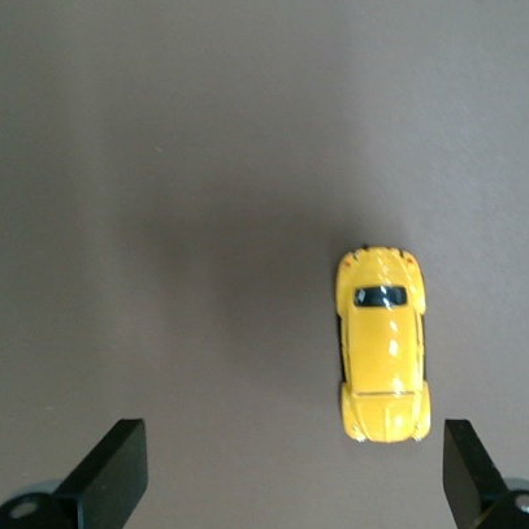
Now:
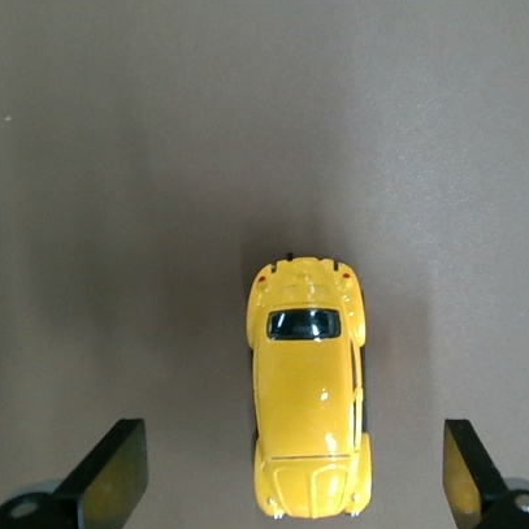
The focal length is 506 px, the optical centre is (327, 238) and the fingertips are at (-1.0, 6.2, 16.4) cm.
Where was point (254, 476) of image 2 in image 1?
[341, 409]
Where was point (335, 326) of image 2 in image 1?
[403, 299]
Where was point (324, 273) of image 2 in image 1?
[393, 259]
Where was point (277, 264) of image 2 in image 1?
[357, 252]
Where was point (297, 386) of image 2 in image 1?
[375, 342]
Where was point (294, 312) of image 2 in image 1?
[372, 288]
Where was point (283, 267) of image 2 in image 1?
[362, 255]
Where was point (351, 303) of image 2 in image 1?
[414, 281]
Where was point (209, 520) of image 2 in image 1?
[307, 445]
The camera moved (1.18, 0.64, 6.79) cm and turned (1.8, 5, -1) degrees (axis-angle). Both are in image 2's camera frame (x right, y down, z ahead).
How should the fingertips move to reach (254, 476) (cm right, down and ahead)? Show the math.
In image 1: (341, 409)
Lens distortion: small
Corrected for the turn = (341, 409) rotated by (-1.8, -5, 1) degrees = (294, 427)
Disparity in y = 427 - 476 = -49 px
Pixels from centre = 427 - 238 = 189 px
Depth = (focal length * move down - pixels from centre * move ahead) / disparity = (506 * 0.64 - 189 * 6.79) / (-49) = (323.84 - 1283.31) / (-49) = -959.47 / (-49) = 19.6 cm
Right of the camera: about -2.9 cm
Down from the camera: about 9.3 cm
From the fingertips = (right, down, depth) - fingertips = (-2.9, 9.3, 19.6) - (-1.0, 6.2, 16.4) = (-1.9, 3.1, 3.2) cm
If I closed now, would that point be between the fingertips? no
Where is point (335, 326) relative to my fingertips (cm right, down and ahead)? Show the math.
In image 1: (403, 299)
Lens distortion: small
Corrected for the turn = (403, 299) rotated by (-1.8, -5, 1) degrees = (357, 315)
Disparity in x = 357 - 335 = 22 px
Pixels from centre = 357 - 327 = 30 px
Depth = (focal length * move right - pixels from centre * move ahead) / disparity = (506 * 1.18 - 30 * 6.79) / 22 = (597.08 - 203.7) / 22 = 393.38 / 22 = 17.9 cm
Right of the camera = (x - centre x) * depth / focal length = (335 - 327) * 17.9 / 506 = 0.3 cm
Down from the camera = (y - centre y) * depth / focal length = (326 - 238) * 17.9 / 506 = 3.1 cm
From the fingertips = (right, down, depth) - fingertips = (0.3, 3.1, 17.9) - (-1.0, 6.2, 16.4) = (1.3, -3.1, 1.5) cm
If I closed now, would that point be between the fingertips? no
